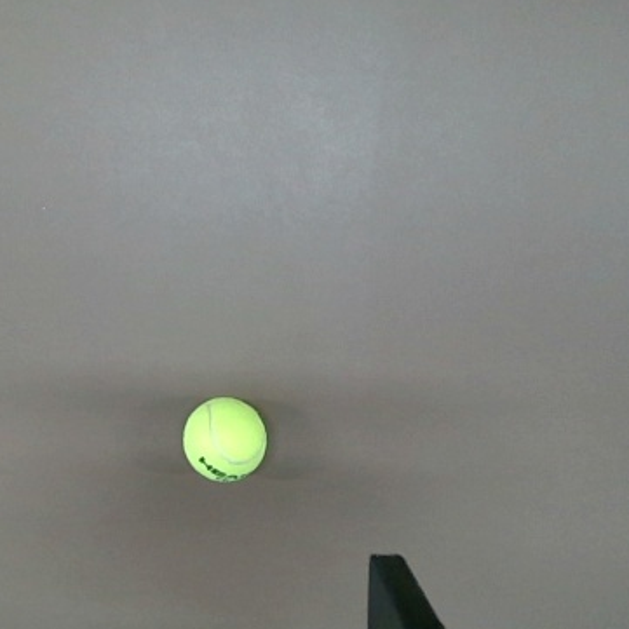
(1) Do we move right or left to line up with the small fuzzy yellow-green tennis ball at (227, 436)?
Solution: Right
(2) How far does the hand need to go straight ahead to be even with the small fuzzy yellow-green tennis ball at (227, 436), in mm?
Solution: 337mm
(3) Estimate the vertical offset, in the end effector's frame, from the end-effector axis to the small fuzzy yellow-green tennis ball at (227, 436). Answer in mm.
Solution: Down 59mm
